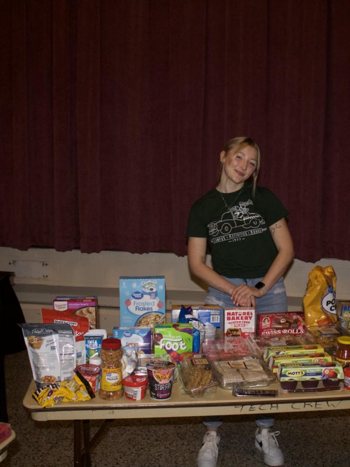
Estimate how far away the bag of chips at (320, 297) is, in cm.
209.8
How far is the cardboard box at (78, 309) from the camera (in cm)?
187.1
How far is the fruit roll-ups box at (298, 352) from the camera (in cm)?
173.1
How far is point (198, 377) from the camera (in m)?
1.604
